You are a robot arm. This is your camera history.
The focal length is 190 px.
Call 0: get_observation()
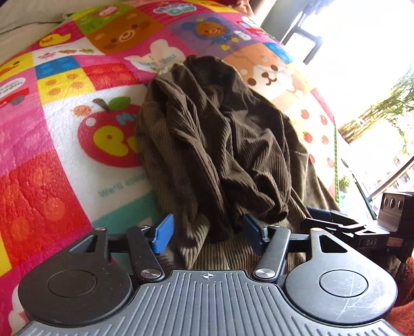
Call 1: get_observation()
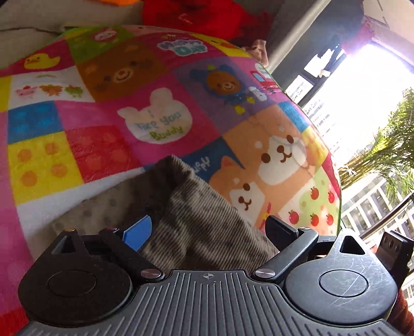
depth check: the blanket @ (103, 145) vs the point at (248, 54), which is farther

the point at (248, 54)

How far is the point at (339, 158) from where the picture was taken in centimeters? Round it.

191 cm

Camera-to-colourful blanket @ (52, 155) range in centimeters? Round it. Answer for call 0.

16 cm

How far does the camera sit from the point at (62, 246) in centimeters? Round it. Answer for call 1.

7 cm

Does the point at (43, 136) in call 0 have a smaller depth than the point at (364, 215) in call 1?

yes

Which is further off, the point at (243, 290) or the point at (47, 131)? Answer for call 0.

the point at (47, 131)

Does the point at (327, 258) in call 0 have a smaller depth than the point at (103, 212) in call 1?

yes

